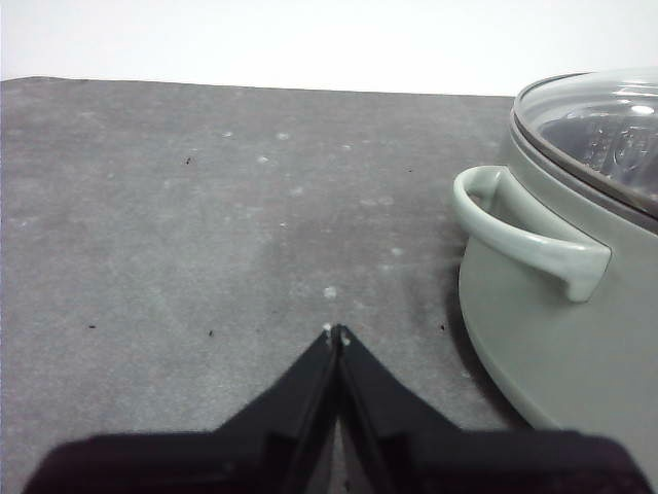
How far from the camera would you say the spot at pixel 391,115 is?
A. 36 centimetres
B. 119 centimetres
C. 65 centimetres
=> C. 65 centimetres
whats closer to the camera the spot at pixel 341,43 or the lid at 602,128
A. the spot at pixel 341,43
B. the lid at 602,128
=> B. the lid at 602,128
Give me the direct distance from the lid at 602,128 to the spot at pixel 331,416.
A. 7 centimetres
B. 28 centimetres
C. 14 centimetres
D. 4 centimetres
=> B. 28 centimetres
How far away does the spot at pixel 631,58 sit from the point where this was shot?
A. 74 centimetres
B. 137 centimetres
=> A. 74 centimetres
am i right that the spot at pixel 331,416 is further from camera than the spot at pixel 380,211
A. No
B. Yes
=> A. No
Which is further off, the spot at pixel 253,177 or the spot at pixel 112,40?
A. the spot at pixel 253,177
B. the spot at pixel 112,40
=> B. the spot at pixel 112,40
